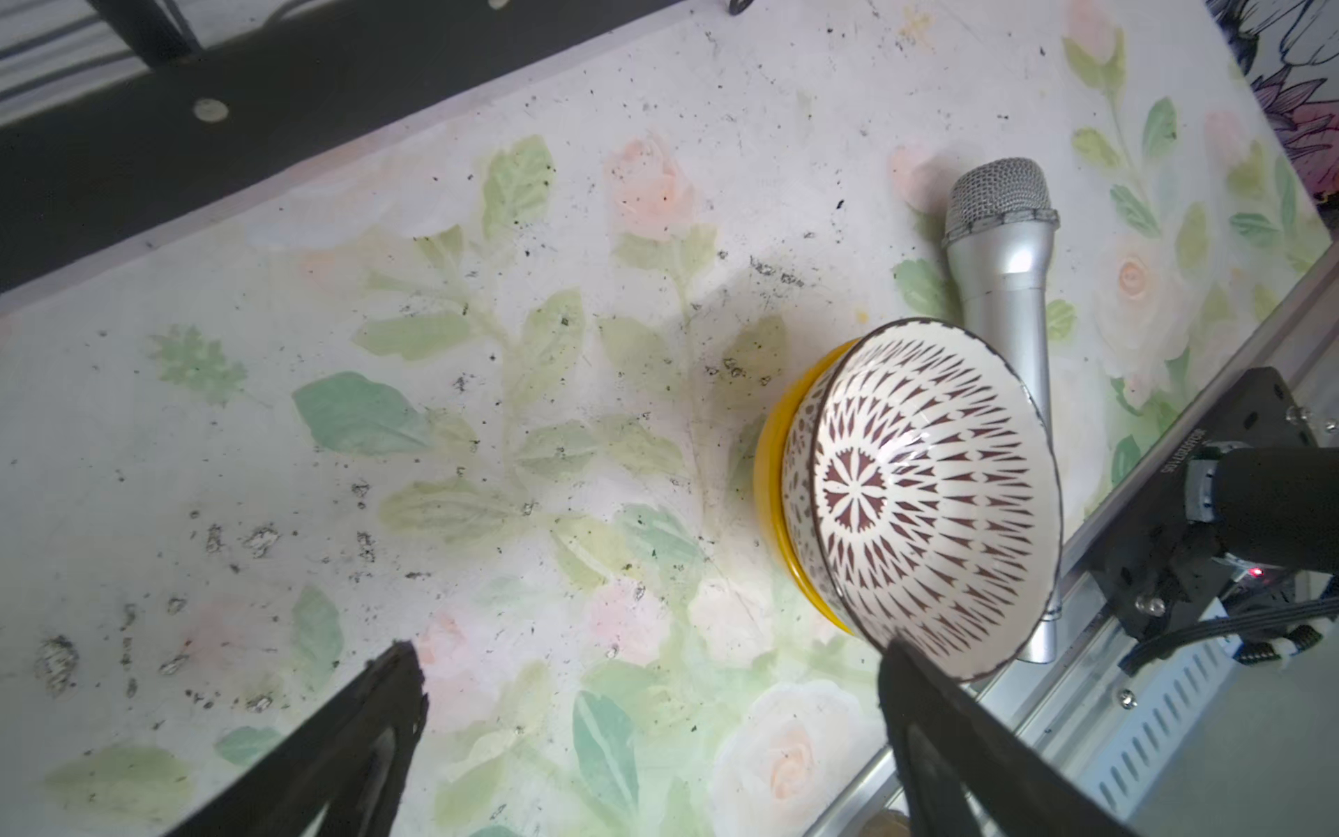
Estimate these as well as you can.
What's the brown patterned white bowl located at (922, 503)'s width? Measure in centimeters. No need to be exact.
12cm.
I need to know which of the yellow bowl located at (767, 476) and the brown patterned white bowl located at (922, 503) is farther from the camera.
The brown patterned white bowl.
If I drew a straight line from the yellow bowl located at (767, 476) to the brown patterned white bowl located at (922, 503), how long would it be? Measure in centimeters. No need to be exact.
9cm.
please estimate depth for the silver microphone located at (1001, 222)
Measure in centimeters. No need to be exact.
23cm.
